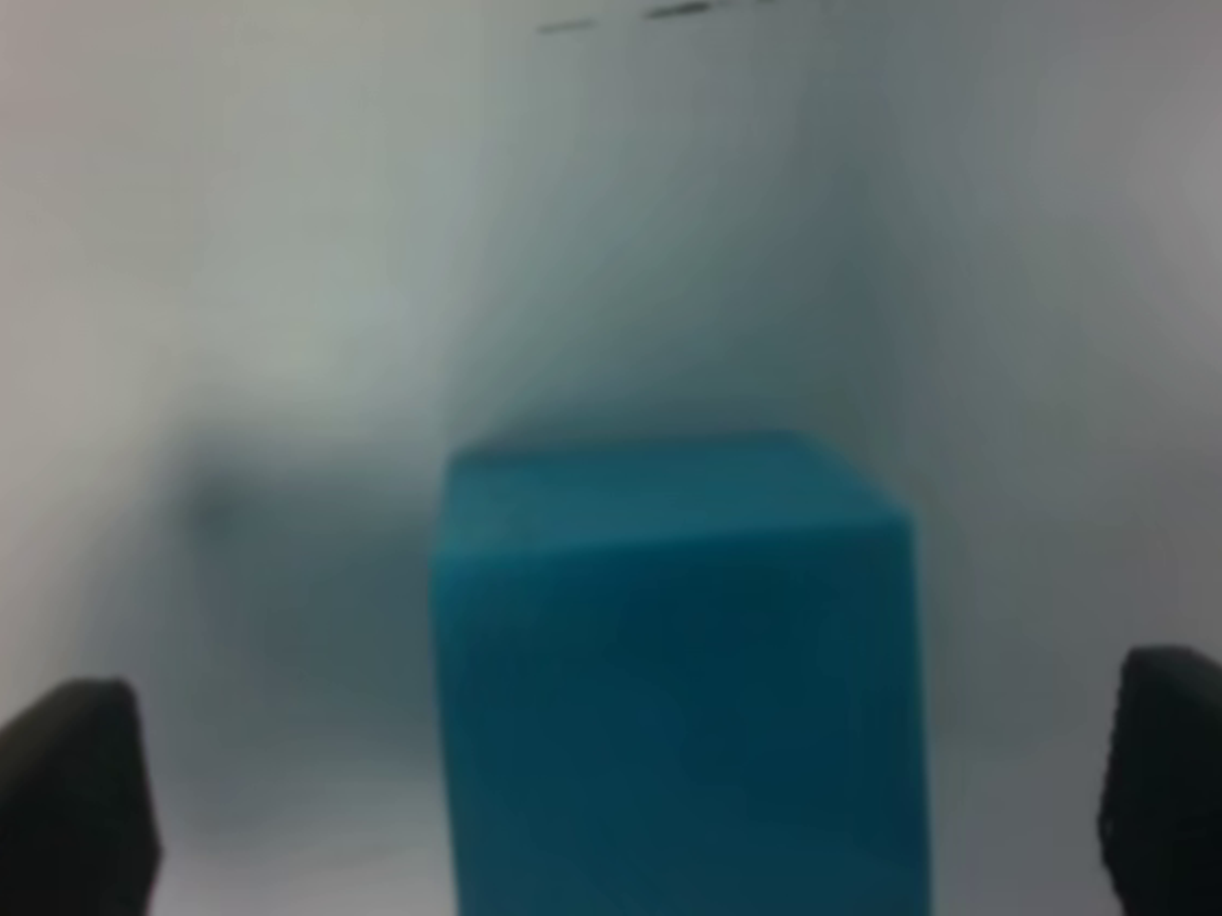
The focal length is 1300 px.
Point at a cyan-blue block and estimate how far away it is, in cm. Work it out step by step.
Position in the image: (680, 624)
Endpoints: (441, 695), (918, 671)
Apparent size = sqrt((918 - 441)^2 + (695 - 671)^2) = 478 px
Actual size ≈ 3.8 cm
Distance from the camera = focal length * actual size / apparent size = 1300 * 3.8 / 478 = 10.3 cm
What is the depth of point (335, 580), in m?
0.131
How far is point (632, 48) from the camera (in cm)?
12.5
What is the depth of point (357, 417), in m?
0.128
